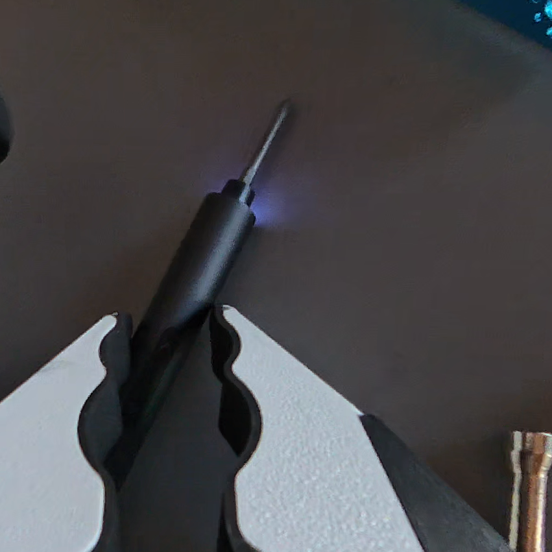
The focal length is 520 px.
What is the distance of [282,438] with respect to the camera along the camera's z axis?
3.48 inches

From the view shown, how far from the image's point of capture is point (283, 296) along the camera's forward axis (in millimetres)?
153

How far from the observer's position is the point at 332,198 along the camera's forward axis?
160mm

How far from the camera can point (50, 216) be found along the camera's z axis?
0.185 m

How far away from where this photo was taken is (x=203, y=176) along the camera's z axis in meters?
0.174
